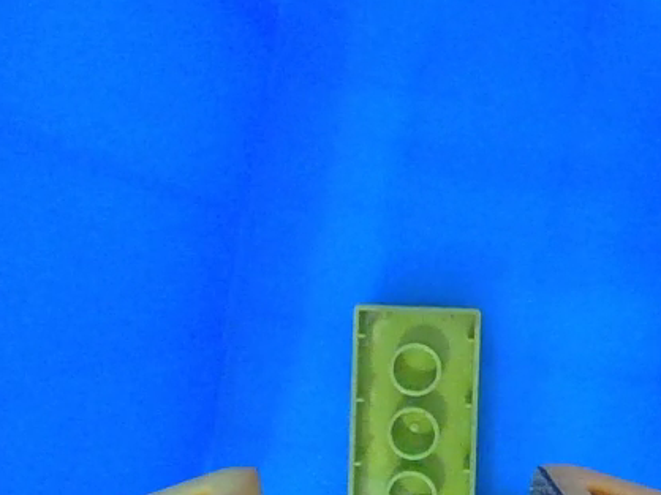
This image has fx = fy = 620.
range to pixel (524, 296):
162 mm
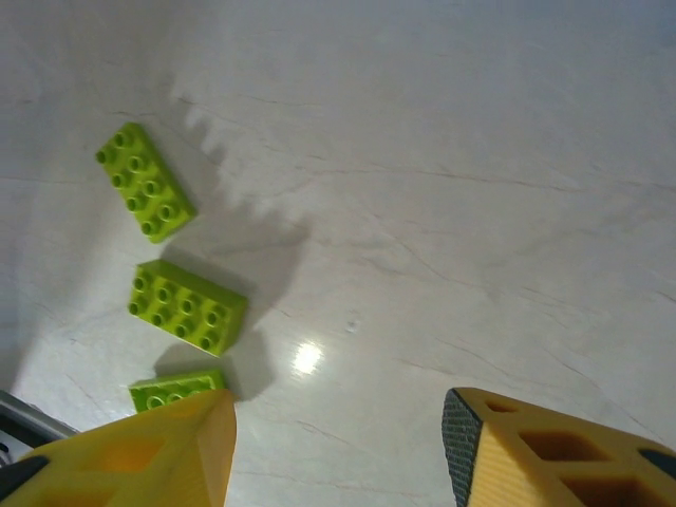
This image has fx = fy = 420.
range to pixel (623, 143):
176 mm
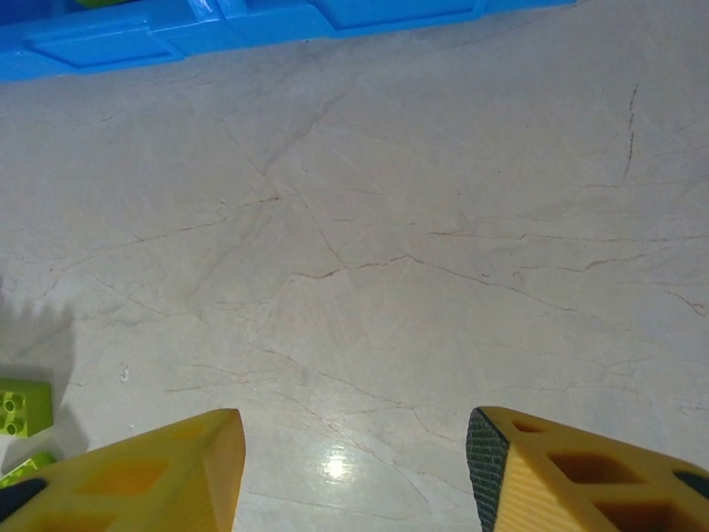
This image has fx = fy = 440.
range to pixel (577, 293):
222 mm
